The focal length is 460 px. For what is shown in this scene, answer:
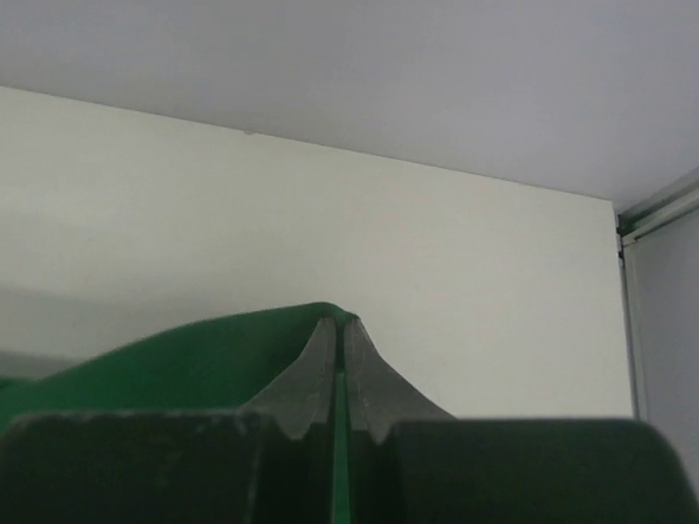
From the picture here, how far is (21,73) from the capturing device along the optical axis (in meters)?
0.42

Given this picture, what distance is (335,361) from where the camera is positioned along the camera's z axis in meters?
0.12

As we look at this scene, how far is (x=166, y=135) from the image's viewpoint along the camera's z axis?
44.1 cm

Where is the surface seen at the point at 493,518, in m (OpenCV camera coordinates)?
(0.009, 0.016, 0.029)

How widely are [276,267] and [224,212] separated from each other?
0.07m

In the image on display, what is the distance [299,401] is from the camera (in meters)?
0.08

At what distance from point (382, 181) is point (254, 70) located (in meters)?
0.16

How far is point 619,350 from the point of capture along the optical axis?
17.63 inches

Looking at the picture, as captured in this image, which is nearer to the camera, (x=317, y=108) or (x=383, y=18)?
(x=383, y=18)

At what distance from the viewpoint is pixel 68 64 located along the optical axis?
0.40m

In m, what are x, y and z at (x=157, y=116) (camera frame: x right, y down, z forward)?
(-0.186, -0.141, 0.448)

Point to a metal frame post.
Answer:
[674, 200]

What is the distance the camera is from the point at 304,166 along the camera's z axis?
0.46 m

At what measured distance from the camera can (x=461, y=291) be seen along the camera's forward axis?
43.8 centimetres

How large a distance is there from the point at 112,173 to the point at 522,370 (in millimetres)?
416

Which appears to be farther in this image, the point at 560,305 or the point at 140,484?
the point at 560,305

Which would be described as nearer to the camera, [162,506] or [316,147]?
[162,506]

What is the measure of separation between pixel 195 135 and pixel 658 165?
452 millimetres
